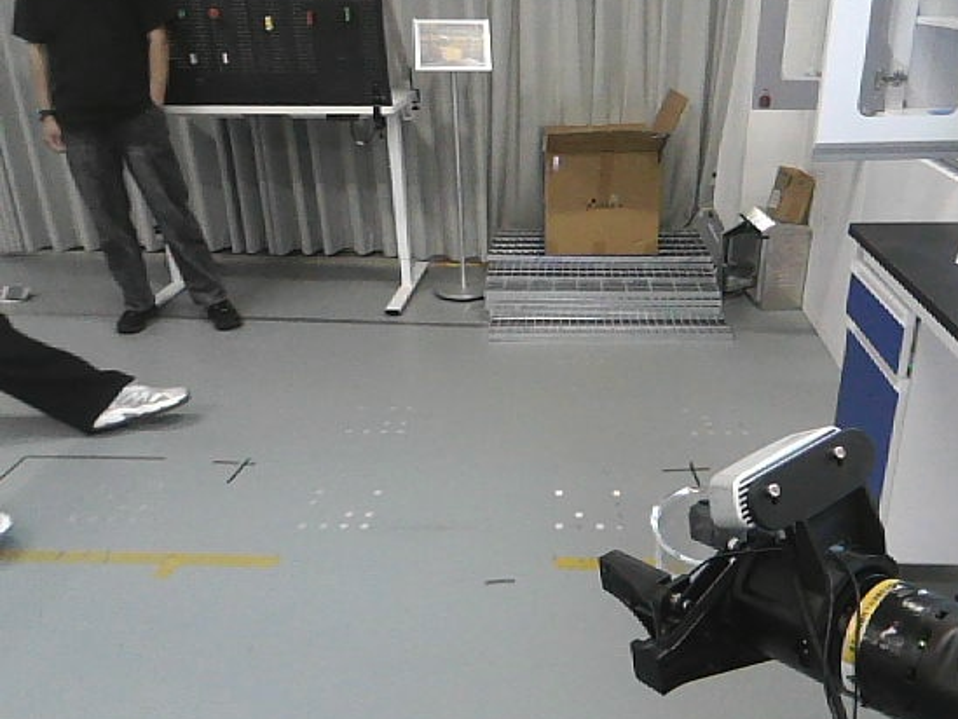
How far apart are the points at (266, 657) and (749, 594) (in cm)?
165.1
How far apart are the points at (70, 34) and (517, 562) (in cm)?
263.7
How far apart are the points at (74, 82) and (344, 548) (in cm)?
201.2
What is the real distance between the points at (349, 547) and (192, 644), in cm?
45.5
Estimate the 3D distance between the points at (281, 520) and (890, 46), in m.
2.30
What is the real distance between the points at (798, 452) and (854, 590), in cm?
6.6
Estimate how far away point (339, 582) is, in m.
2.11
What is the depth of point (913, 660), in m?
0.35
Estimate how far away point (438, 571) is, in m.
2.15
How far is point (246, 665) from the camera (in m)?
1.82
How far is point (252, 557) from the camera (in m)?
2.18
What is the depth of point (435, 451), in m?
2.67
